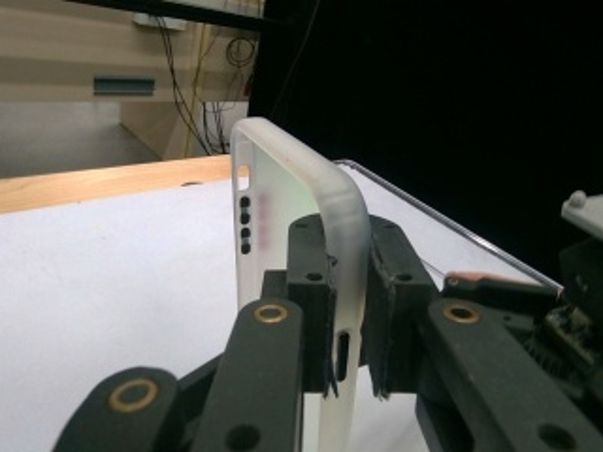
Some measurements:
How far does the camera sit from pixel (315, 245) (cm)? 9.3 cm.
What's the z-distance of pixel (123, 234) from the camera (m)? 0.362 m.
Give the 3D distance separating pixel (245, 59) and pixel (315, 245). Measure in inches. About 67.4 in, straight-line.
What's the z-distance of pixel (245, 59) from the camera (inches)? The camera is 64.8 in from pixel (245, 59).
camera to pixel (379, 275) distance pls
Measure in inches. 3.3 in, roughly.
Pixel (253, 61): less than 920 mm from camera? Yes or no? no
